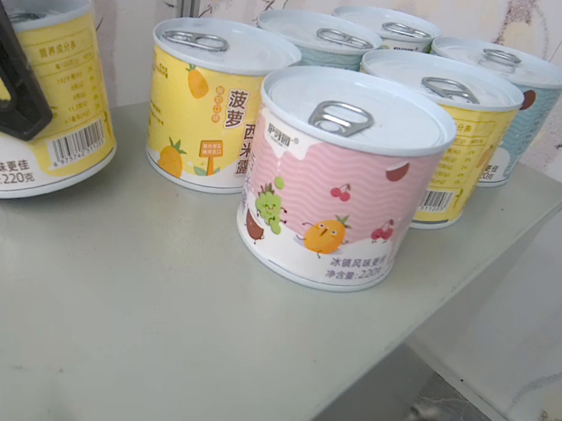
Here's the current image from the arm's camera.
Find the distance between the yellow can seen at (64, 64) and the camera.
around 14.8 cm
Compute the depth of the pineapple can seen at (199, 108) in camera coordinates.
around 19.1 cm
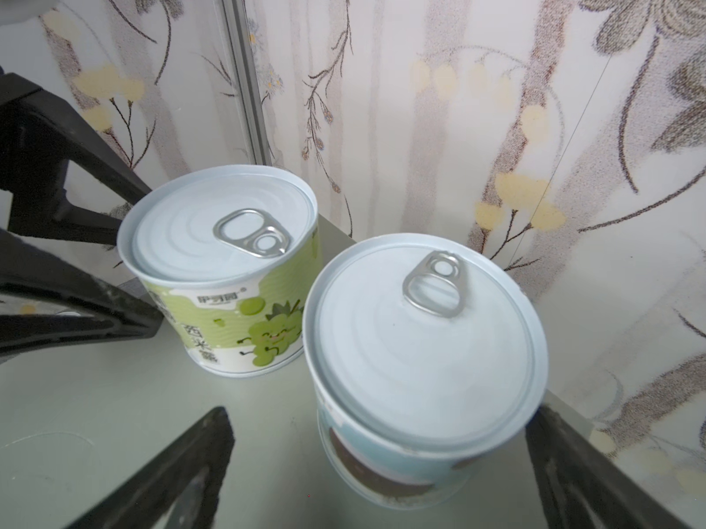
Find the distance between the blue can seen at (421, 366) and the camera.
around 8.6 cm
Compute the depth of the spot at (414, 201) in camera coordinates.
around 47.0 cm
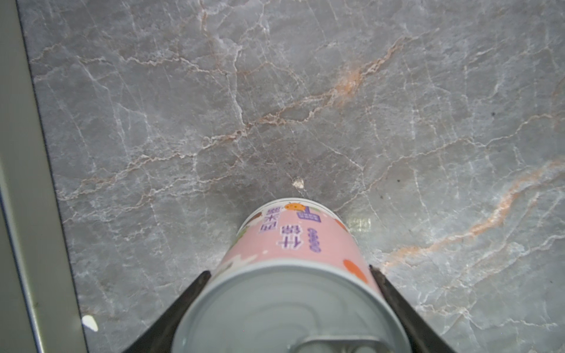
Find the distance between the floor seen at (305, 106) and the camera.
around 11.2 cm
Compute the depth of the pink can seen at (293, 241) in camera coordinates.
around 7.0 cm
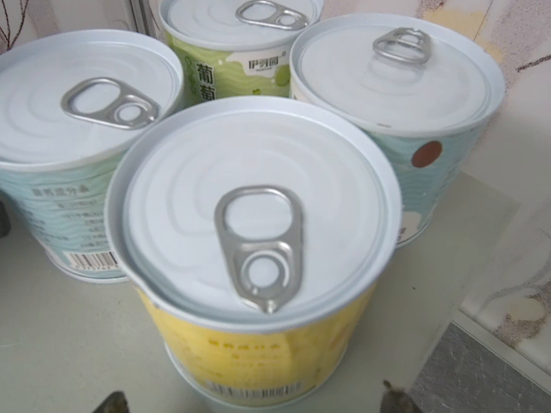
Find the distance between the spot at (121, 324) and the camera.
around 13.0 cm
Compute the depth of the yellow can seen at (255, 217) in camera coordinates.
around 8.9 cm
